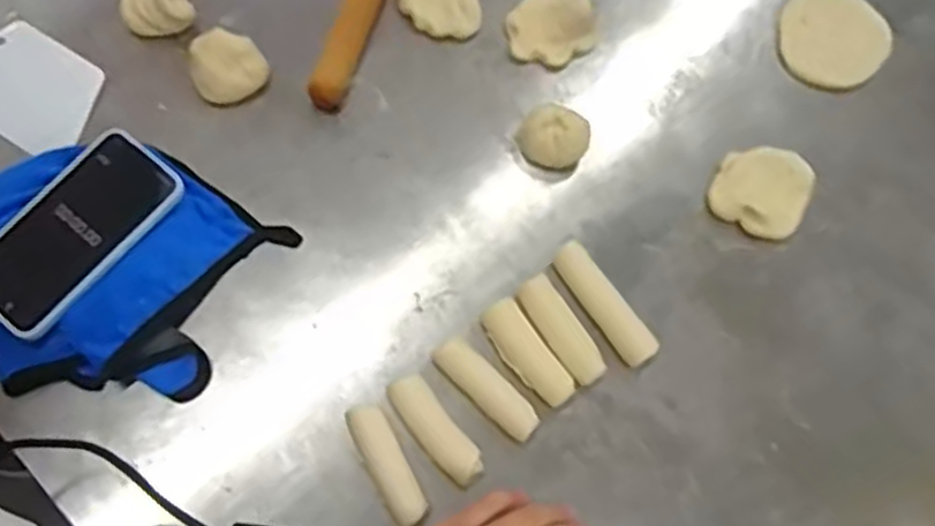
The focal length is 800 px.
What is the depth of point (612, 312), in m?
0.58
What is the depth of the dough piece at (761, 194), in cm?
61.6
